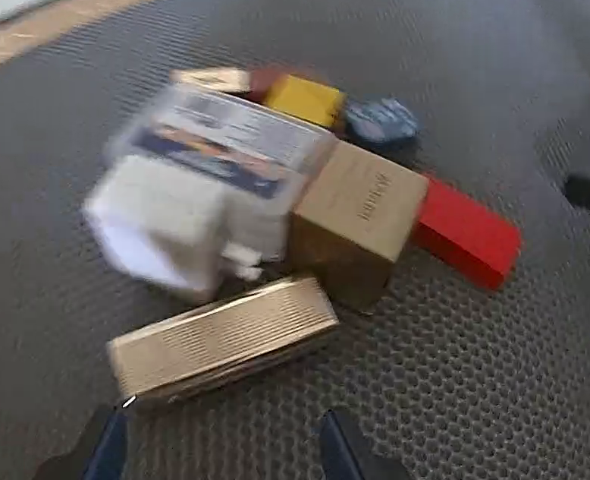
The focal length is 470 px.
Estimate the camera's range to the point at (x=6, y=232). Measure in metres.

0.203 metres.

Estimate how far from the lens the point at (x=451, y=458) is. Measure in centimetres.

16.5 centimetres.

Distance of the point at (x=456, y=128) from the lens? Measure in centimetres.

26.6 centimetres.

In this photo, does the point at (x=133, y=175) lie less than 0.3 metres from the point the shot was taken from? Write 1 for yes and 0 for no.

1

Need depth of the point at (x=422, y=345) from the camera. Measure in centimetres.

19.0 centimetres.

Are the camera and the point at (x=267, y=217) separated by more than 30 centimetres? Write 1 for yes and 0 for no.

0

